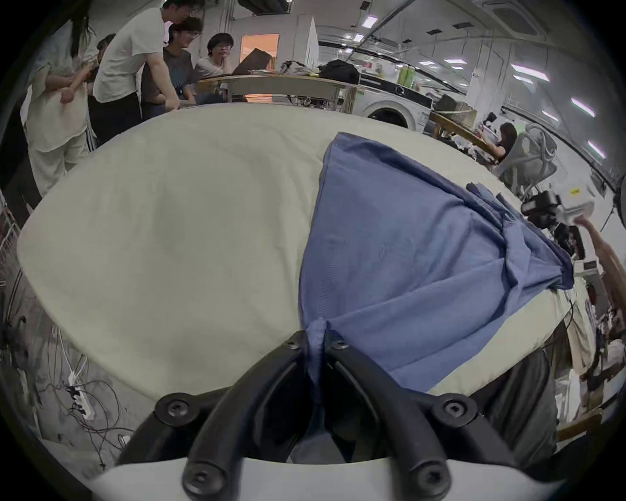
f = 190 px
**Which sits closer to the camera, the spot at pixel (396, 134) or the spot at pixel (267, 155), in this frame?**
Looks like the spot at pixel (267, 155).

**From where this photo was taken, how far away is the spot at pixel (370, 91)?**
Close to 94.2 cm.

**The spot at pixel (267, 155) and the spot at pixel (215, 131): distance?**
~19.7 cm

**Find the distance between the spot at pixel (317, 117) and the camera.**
Roughly 52.4 cm.

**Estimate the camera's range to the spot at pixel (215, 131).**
Roughly 31.1 cm.

